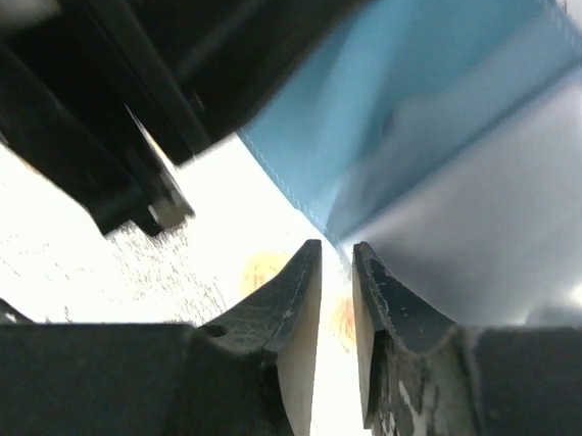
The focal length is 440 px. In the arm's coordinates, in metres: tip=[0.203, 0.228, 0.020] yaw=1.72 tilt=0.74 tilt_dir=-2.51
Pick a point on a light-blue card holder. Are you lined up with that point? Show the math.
Light-blue card holder: pixel (456, 142)
Where the gripper would land if lowered straight down: (350, 238)
Error right in the image ≈ 0.035 m
Error up in the image ≈ 0.036 m
Image right, in the arm's axes = (cos(yaw), sin(yaw)) = (cos(1.72), sin(1.72)) = (-0.149, 0.989)
Image up, in the arm's axes = (-sin(yaw), cos(yaw)) = (-0.989, -0.149)
Move = error right × image right + error up × image up = 0.035 × (-0.149, 0.989) + 0.036 × (-0.989, -0.149) = (-0.041, 0.029) m
Target = tip + move = (0.203, 0.228) + (-0.041, 0.029) = (0.162, 0.257) m
Length of the move = √((-0.041)² + 0.029²) = 0.050 m
Lined up (within 0.02 m)? 0.050 ≥ 0.02, so no
